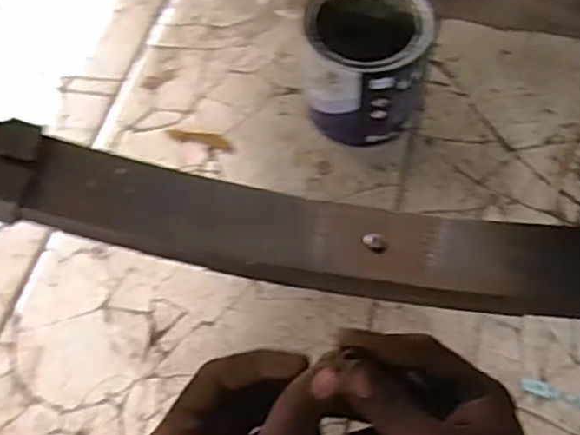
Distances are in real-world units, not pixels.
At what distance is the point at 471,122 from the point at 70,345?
54.8 centimetres

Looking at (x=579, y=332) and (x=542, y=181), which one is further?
(x=542, y=181)

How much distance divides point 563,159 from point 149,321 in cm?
53.4

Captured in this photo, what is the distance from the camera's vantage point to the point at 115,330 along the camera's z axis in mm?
736

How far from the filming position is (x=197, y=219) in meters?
0.497

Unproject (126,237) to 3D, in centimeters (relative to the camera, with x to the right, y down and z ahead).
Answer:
(-11.9, 1.4, 48.2)

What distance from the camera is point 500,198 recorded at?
0.766m

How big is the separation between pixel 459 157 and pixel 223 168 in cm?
29.7

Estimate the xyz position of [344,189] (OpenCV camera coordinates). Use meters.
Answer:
(0.068, -0.035, 0.800)

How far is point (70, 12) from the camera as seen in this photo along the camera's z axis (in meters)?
0.904

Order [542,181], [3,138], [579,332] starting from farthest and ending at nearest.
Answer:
1. [542,181]
2. [579,332]
3. [3,138]

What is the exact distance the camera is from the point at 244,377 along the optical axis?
0.331m

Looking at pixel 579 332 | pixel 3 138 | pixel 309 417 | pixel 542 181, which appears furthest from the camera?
pixel 542 181

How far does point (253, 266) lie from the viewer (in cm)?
48.5

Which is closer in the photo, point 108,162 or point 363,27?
point 108,162

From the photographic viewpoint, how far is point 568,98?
812mm

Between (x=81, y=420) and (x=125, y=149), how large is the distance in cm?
32.8

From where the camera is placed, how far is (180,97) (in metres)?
0.865

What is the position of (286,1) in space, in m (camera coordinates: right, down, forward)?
(-0.005, -0.313, 0.929)

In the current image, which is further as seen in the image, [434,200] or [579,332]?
[434,200]

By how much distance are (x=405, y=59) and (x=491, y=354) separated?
333 mm

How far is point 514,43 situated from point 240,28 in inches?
15.02

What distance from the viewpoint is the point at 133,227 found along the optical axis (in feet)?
1.591
